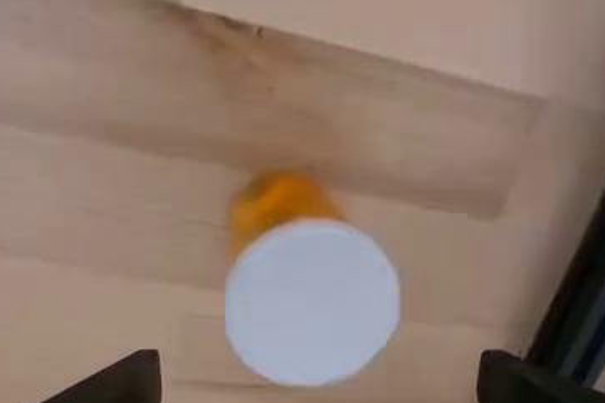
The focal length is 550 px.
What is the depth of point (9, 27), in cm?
16.1
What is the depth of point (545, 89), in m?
0.185
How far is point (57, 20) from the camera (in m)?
0.162
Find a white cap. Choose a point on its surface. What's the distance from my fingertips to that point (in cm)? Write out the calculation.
Where the fingertips would meet: pixel (327, 370), depth ≈ 10.9 cm
White cap: pixel (315, 279), depth ≈ 13.2 cm
Ahead = object depth − fingertip depth = 13.2 − 10.9 = 2.3 cm
Right of the fingertips ≈ -0.1 cm
Down from the fingertips ≈ -1.8 cm
Total distance = √(ahead² + right² + down²) = √(2.3² + (-0.1)² + (-1.8)²) = 2.9 cm
